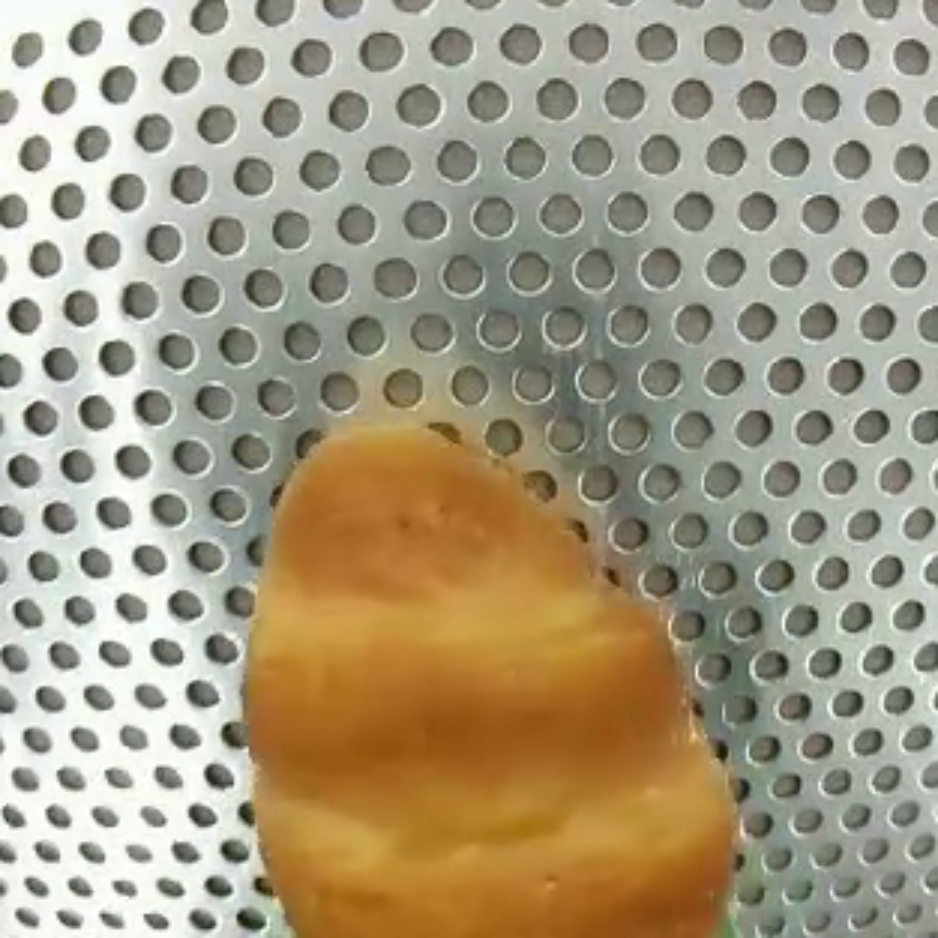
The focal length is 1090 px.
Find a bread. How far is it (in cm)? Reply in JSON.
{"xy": [489, 783], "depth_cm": 10.1}
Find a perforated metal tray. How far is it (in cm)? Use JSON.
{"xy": [816, 220], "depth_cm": 12.7}
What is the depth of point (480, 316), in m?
0.130
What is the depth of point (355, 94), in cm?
11.9
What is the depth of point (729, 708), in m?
0.155
